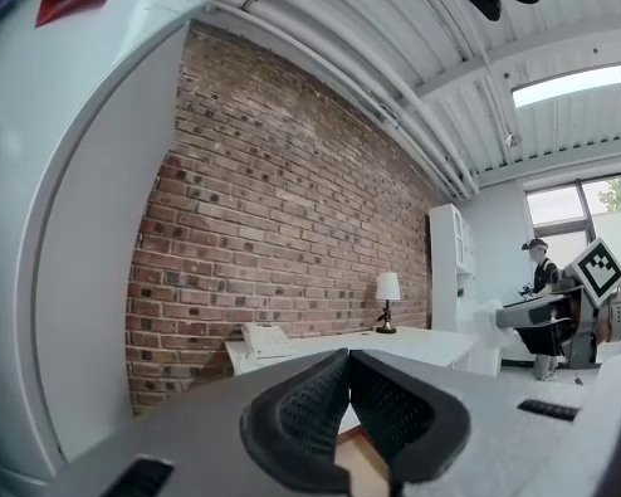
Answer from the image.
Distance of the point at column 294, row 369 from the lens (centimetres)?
Roughly 7.7 cm.
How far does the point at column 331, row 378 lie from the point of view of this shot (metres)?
Roughly 0.078 m.
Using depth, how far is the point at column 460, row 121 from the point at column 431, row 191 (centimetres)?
Roughly 91.9 cm.
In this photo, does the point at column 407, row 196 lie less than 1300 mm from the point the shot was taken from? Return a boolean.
False
